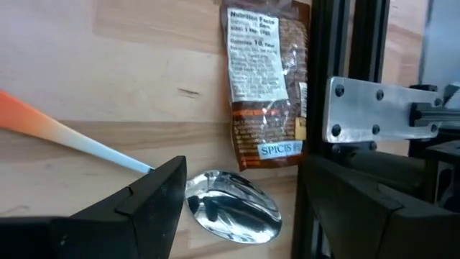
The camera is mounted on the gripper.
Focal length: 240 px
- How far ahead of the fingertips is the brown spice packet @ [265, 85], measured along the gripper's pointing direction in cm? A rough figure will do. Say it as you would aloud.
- seven centimetres
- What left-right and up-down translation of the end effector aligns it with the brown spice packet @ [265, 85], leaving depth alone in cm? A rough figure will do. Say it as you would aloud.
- right by two centimetres, up by three centimetres
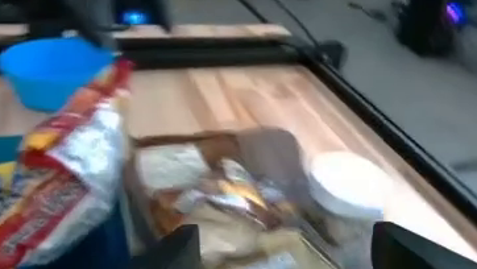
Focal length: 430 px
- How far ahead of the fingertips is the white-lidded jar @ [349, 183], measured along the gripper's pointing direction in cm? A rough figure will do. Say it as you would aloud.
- thirteen centimetres
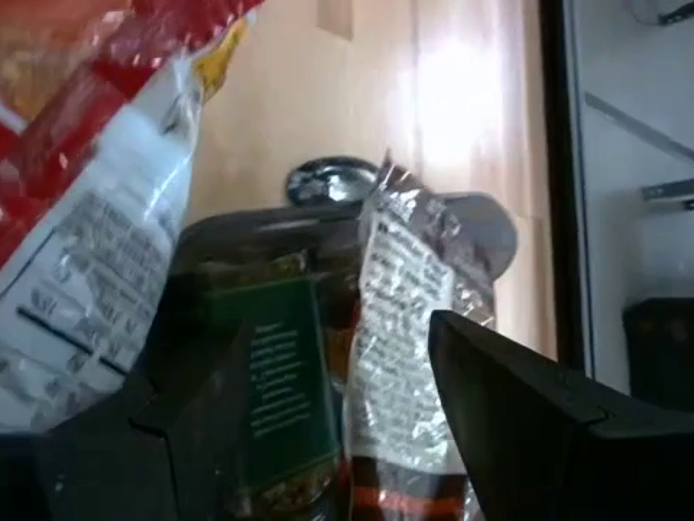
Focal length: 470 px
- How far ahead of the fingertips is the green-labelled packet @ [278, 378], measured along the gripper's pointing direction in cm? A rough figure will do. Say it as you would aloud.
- three centimetres
